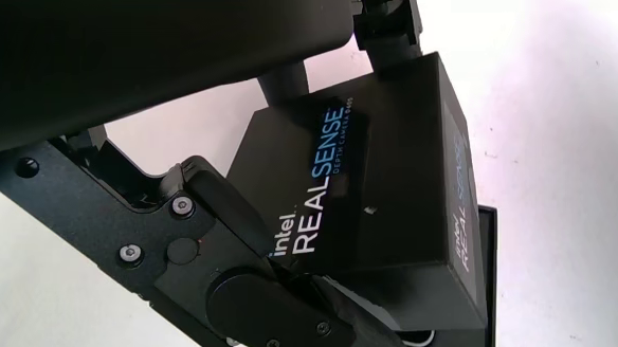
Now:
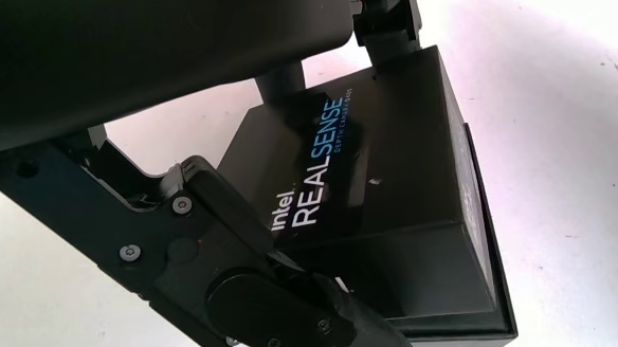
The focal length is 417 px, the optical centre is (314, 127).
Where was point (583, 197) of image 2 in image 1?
[605, 319]
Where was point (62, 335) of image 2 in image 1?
[102, 310]
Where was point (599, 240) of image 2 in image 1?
out of view
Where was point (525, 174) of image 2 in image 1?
[552, 277]
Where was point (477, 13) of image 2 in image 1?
[555, 88]
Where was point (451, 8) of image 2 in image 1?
[529, 75]
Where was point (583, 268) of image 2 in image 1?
out of view
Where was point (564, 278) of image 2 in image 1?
out of view
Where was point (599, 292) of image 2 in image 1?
out of view
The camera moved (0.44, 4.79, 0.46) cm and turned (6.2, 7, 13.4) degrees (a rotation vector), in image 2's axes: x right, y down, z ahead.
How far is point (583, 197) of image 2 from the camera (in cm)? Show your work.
Same point in image 1: (605, 319)
Lens distortion: small
Without the rotation = (605, 319) rotated by (-6.2, -7, -13.4) degrees = (585, 292)
Parallax in y = 292 - 197 = 95 px
Pixels from centre = 292 - 127 = 165 px
Depth = (focal length · move down - pixels from centre · move ahead) / parallax = (417 · 4.79 - 165 · 0.46) / 95 = (1997.43 - 75.9) / 95 = 1921.53 / 95 = 20.2 cm
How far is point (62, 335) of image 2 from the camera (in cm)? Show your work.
Same point in image 1: (102, 310)
Lens distortion: small
Without the rotation = (102, 310) rotated by (-6.2, -7, -13.4) degrees = (79, 440)
Parallax in y = 440 - 335 = 105 px
Pixels from centre = 440 - 127 = 313 px
Depth = (focal length · move down - pixels from centre · move ahead) / parallax = (417 · 4.79 - 313 · 0.46) / 105 = (1997.43 - 143.98) / 105 = 1853.45 / 105 = 17.7 cm
